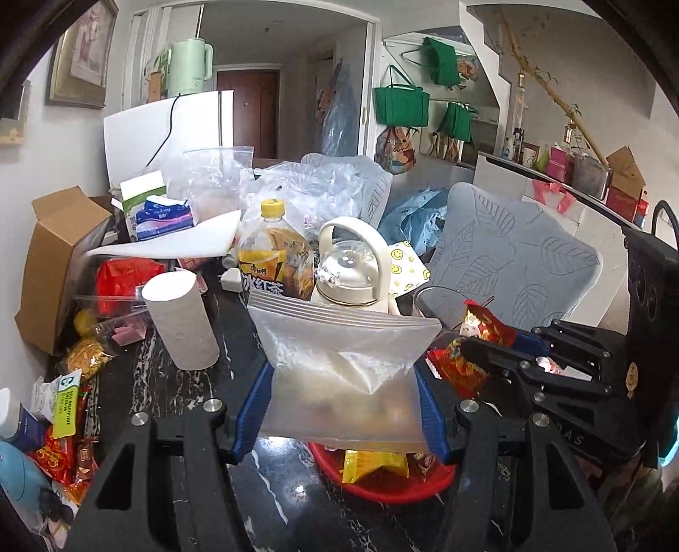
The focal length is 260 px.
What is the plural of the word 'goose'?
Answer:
Geese
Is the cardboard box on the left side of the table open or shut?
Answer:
Open
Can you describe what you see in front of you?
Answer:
Two black gripper arms with blue pads hold up a translucent bag over a cluttered table with snacks, a bottle, a kettle and a cardboard box, with chairs and a doorway behind.
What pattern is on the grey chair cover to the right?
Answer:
It has a pattern of outlined leaves.
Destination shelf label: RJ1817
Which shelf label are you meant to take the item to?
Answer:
RJ1817
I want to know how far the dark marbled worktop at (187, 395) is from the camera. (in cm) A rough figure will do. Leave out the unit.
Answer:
28
